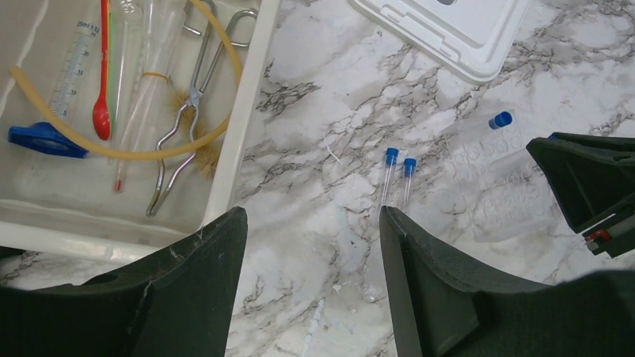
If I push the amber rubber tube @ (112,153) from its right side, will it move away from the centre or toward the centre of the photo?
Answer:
away from the centre
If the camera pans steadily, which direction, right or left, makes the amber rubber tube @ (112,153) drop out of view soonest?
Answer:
right
